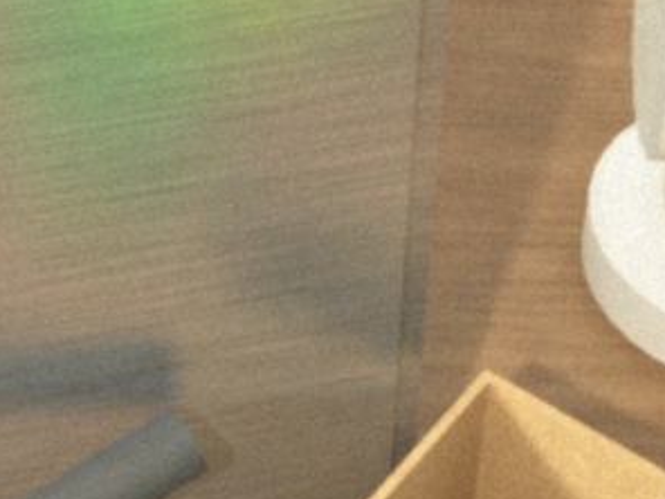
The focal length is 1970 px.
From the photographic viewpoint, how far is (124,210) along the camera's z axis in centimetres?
52.6

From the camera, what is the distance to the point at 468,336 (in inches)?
30.00

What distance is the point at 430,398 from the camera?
741 mm

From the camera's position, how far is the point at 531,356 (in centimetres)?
75.6

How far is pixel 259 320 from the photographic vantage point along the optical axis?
22.59 inches

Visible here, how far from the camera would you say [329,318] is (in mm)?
581

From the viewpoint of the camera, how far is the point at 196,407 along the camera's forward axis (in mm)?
596

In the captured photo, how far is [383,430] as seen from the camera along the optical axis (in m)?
0.63
